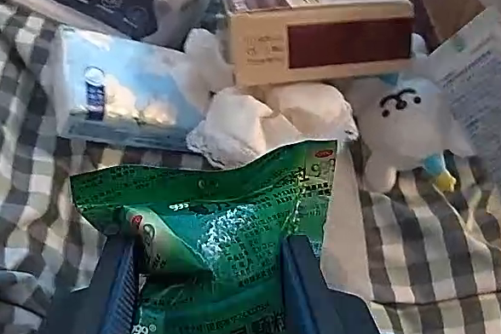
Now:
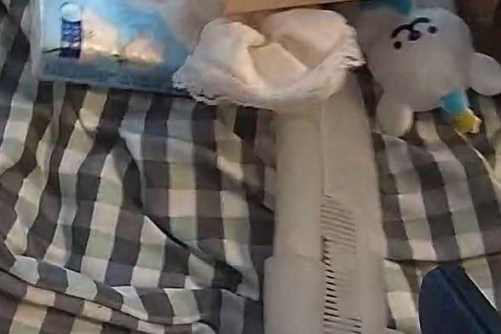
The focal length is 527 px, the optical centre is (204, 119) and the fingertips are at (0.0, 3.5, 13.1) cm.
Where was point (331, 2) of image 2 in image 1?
[331, 77]
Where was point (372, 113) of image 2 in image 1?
[361, 172]
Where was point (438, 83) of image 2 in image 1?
[420, 147]
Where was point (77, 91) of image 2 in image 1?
[96, 148]
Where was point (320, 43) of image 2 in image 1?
[324, 118]
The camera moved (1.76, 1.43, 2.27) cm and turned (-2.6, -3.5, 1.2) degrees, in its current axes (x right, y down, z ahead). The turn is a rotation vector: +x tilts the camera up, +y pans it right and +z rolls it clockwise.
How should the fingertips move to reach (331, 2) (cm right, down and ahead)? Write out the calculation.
Same point in image 1: (331, 77)
Lens distortion: too large to triangulate
Depth by eye ≈ 17.6 cm
Right of the camera ≈ 4.4 cm
Down from the camera ≈ -4.1 cm
Offset = (right, down, depth) - fingertips = (4.4, -4.1, 17.6) - (0.0, 3.5, 13.1) = (4.4, -7.6, 4.5) cm
Between the fingers? no
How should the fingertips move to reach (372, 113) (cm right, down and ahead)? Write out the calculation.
Same point in image 1: (361, 172)
Lens distortion: too large to triangulate
Depth by eye ≈ 20.8 cm
Right of the camera ≈ 6.9 cm
Down from the camera ≈ -0.2 cm
Offset = (right, down, depth) - fingertips = (6.9, -0.2, 20.8) - (0.0, 3.5, 13.1) = (6.9, -3.7, 7.7) cm
Between the fingers? no
